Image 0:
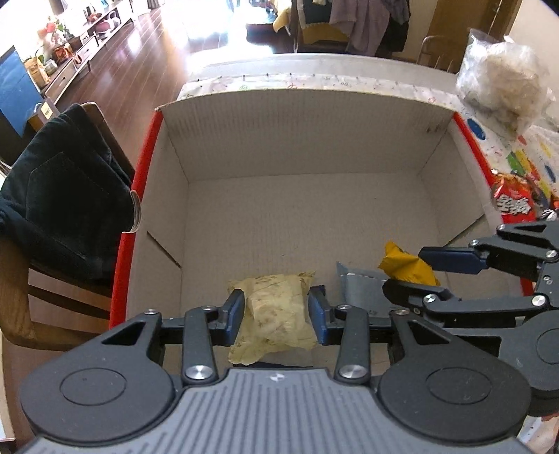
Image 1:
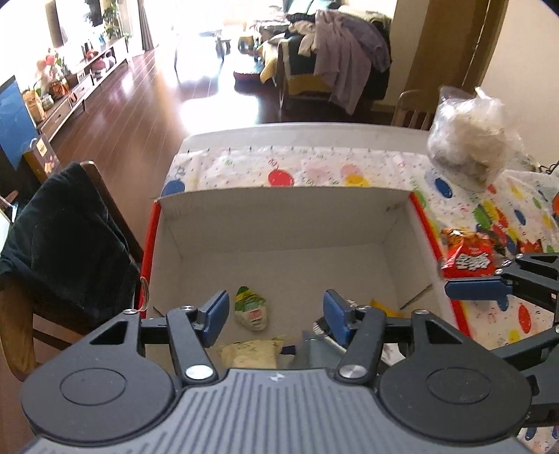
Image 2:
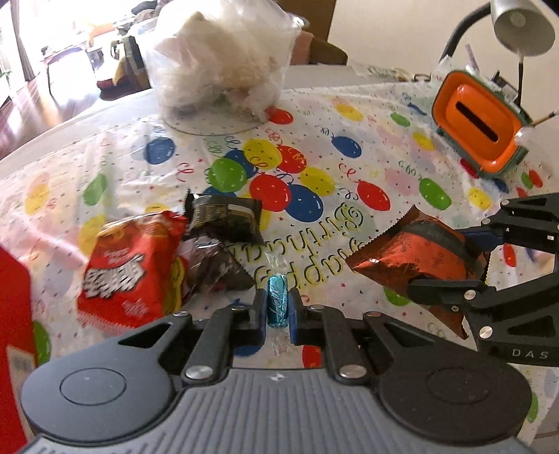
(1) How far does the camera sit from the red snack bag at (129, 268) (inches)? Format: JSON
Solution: {"estimate_in": 6.6}
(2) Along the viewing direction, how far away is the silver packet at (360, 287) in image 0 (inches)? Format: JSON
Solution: {"estimate_in": 8.1}
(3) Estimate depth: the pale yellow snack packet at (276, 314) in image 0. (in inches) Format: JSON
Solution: {"estimate_in": 6.0}
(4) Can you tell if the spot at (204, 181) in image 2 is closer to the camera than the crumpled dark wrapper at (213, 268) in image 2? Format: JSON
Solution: {"estimate": false}
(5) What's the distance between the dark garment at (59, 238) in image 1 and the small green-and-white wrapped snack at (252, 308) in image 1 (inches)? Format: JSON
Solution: {"estimate_in": 15.0}
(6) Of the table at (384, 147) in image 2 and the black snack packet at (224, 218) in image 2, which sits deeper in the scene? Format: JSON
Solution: {"estimate": "table"}
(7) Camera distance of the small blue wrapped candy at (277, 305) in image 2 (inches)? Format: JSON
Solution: {"estimate_in": 5.3}
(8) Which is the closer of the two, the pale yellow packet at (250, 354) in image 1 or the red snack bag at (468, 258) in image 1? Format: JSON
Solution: {"estimate": "pale yellow packet"}
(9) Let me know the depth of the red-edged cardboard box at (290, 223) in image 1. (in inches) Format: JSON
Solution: {"estimate_in": 11.6}
